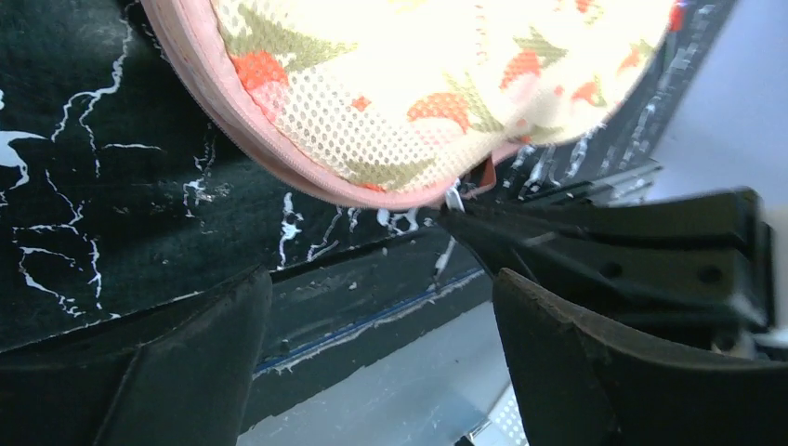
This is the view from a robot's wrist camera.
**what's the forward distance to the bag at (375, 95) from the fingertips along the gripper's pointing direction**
35 mm in the pointing direction.

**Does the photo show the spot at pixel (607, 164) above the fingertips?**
Yes.

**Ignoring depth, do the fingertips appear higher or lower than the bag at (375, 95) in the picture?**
The fingertips are lower in the picture.

